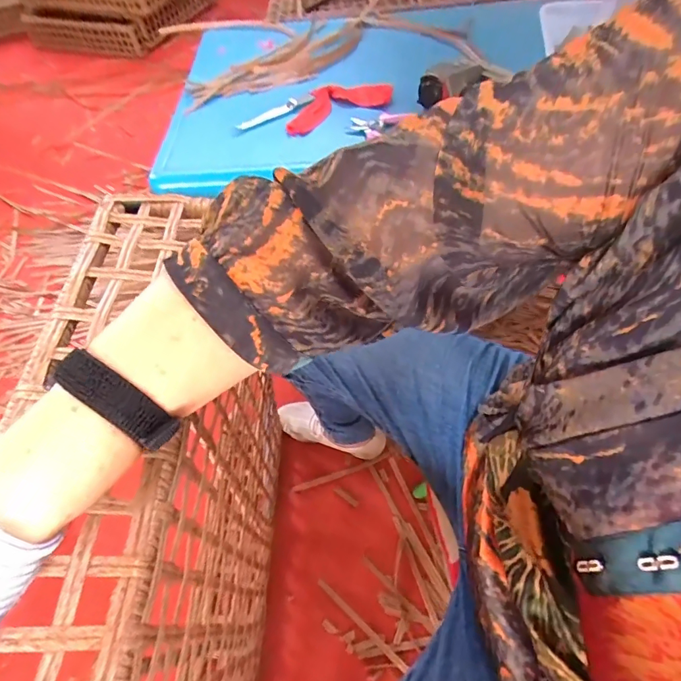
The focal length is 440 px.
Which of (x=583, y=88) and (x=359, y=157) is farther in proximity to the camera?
(x=359, y=157)

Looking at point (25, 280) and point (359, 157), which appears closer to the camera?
point (359, 157)

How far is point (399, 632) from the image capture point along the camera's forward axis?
30.91 inches

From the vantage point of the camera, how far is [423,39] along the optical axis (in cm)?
90.9

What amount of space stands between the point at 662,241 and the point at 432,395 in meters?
0.348

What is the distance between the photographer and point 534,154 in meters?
0.187

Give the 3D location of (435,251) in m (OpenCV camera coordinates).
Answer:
(0.049, -0.046, 0.226)

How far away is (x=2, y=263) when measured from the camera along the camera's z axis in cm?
141.6

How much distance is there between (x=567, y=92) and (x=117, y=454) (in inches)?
10.30

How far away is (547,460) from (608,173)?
0.156 meters

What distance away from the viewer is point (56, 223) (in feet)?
4.973

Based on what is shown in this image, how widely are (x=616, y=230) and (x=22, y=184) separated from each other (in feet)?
6.550

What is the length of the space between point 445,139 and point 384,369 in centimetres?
33.1

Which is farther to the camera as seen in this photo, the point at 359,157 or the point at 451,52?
the point at 451,52

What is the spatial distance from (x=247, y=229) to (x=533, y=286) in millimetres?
186

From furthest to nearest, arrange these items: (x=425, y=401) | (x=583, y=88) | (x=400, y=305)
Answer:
(x=425, y=401) → (x=400, y=305) → (x=583, y=88)

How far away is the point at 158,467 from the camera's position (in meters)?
0.306

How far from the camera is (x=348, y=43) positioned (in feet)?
3.355

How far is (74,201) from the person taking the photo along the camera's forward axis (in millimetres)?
1569

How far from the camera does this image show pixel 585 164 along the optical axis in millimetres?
178

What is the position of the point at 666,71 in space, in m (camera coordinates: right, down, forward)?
(0.115, -0.095, 0.155)

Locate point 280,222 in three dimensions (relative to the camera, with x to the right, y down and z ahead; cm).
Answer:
(-3.2, -6.2, 23.1)

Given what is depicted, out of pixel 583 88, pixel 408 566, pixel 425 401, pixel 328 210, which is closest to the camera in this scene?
pixel 583 88
